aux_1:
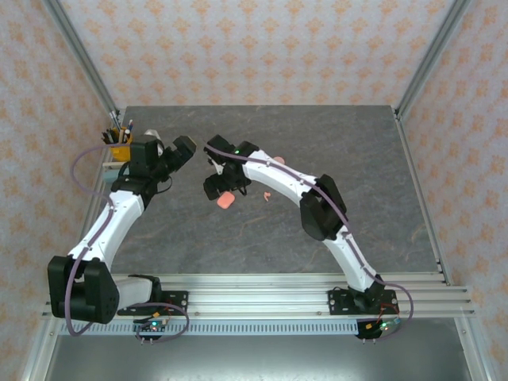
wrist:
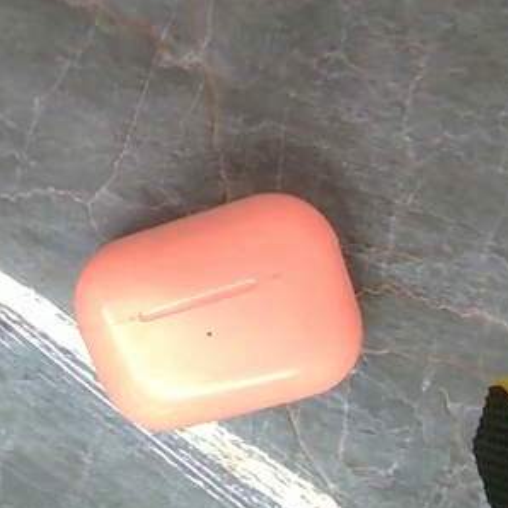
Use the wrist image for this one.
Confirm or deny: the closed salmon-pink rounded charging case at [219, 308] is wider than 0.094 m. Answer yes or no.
no
